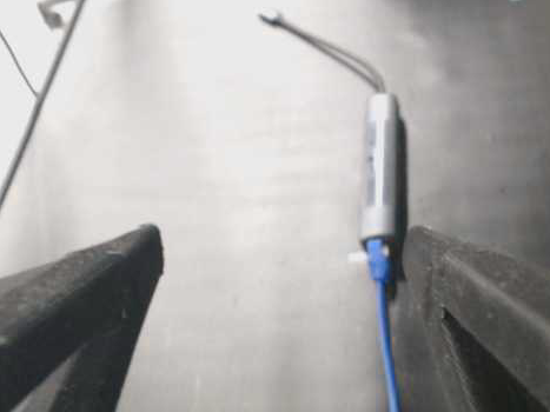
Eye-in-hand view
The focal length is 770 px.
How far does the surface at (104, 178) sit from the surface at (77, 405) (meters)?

0.443 m.

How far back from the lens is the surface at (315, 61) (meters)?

0.596 m.

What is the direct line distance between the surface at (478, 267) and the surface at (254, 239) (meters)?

0.364 m.

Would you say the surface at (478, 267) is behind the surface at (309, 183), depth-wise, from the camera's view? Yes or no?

No.

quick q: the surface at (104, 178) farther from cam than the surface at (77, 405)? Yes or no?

Yes.

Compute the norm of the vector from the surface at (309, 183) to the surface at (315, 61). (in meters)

0.131 m.

